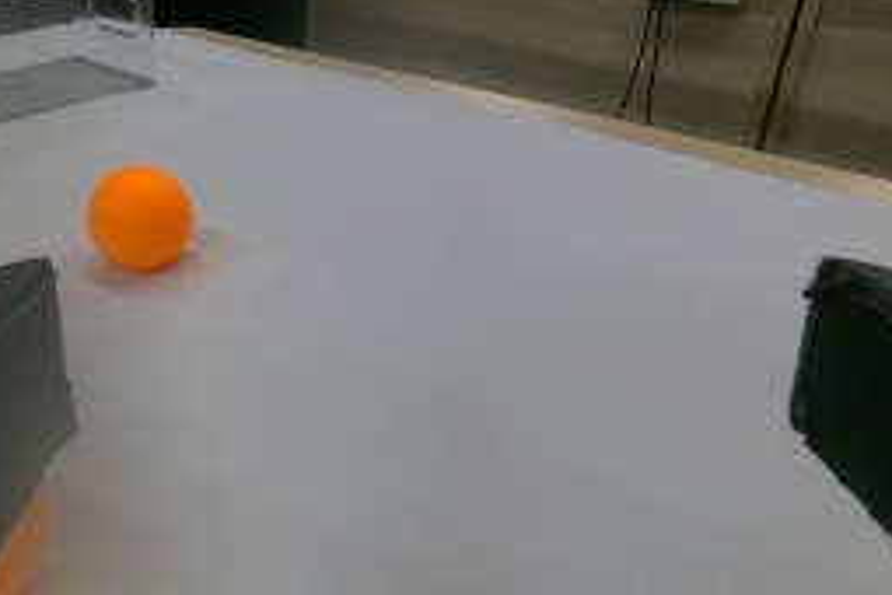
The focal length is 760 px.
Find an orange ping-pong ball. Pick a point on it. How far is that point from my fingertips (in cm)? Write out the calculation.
Where the fingertips would meet: pixel (419, 278), depth ≈ 11.2 cm
Orange ping-pong ball: pixel (141, 208), depth ≈ 27.8 cm
Ahead = object depth − fingertip depth = 27.8 − 11.2 = 16.6 cm
Right of the fingertips ≈ -8.8 cm
Down from the fingertips ≈ -1.6 cm
Total distance = √(ahead² + right² + down²) = √(16.6² + (-8.8)² + (-1.6)²) = 18.9 cm
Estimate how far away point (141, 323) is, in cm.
26.6
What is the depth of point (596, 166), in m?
0.404
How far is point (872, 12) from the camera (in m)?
1.283
